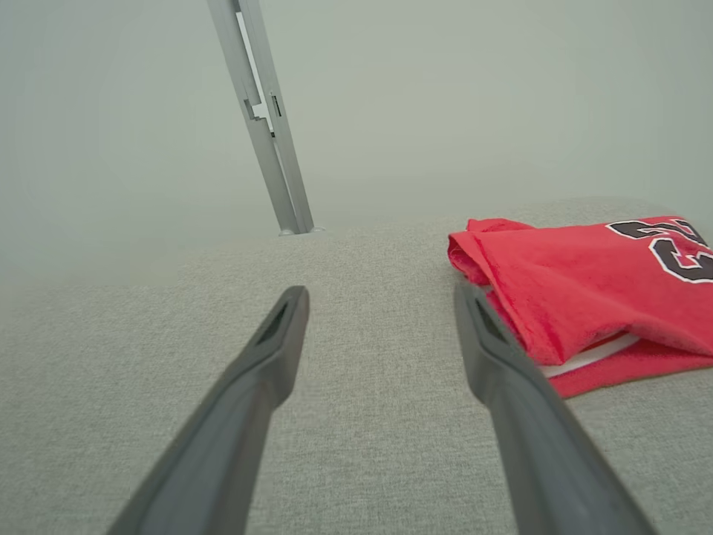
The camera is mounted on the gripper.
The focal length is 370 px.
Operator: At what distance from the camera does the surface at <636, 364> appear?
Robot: Approx. 215 millimetres.
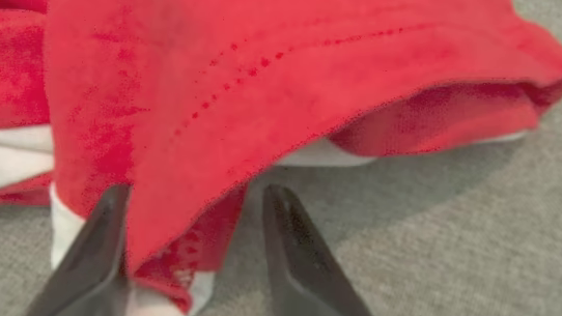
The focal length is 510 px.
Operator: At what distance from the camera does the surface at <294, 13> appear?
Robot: Approx. 87 millimetres.
